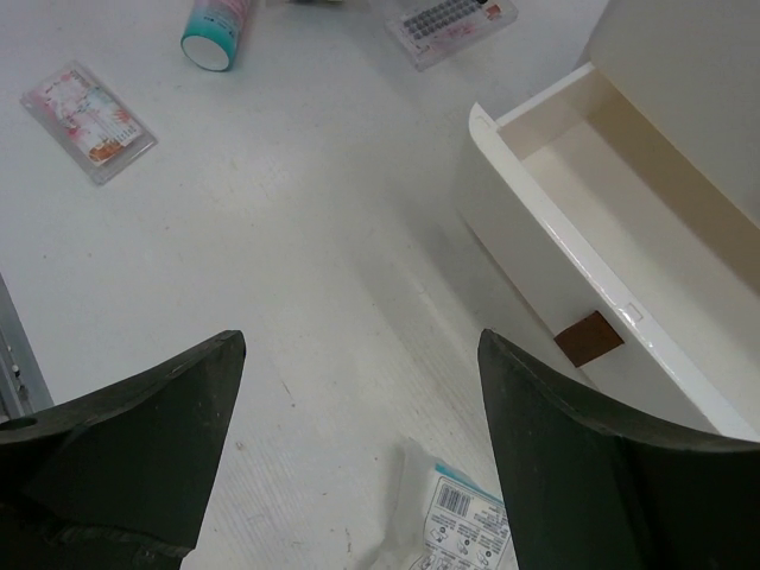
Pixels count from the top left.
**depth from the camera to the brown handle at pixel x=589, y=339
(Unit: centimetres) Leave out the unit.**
23.7

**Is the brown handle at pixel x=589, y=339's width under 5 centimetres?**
Yes

